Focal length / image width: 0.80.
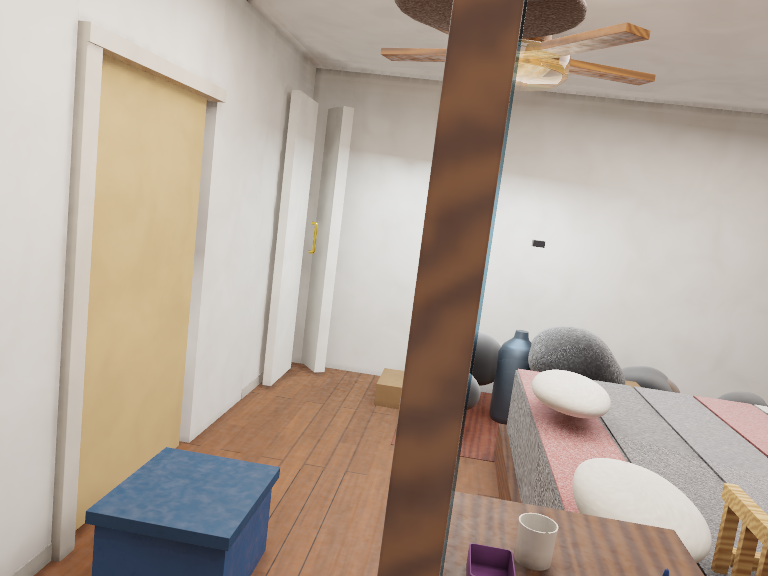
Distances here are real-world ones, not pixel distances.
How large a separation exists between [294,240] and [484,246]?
16.164 ft

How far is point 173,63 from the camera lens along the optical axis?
112.73 inches

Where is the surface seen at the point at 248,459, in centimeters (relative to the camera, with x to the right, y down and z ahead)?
(-80.7, 102.2, 368.5)

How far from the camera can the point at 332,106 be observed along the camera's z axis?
5525 mm

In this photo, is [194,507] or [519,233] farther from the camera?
[519,233]

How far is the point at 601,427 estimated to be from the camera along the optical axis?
121.61 inches

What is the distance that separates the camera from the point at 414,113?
5442 millimetres

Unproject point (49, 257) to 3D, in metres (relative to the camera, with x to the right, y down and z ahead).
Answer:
(-1.223, -0.111, 2.261)

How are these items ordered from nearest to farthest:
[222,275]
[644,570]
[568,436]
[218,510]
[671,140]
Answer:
1. [644,570]
2. [218,510]
3. [568,436]
4. [222,275]
5. [671,140]

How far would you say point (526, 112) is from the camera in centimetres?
532.2

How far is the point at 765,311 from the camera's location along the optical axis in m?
5.274

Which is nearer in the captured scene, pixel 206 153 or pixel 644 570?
pixel 644 570

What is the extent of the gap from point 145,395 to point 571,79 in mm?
3751

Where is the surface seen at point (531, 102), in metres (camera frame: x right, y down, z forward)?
(1.265, -1.591, 5.306)

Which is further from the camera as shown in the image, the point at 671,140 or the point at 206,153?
the point at 671,140

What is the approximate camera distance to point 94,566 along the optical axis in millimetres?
2278

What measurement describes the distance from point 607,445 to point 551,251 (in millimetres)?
2833

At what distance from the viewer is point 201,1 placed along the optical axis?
10.366ft

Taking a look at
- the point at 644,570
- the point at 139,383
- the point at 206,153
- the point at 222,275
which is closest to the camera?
the point at 644,570

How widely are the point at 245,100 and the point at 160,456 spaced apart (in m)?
2.292

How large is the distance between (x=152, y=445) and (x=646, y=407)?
2.771 m

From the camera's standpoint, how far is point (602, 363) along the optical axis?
13.937 feet

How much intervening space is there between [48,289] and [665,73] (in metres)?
3.977
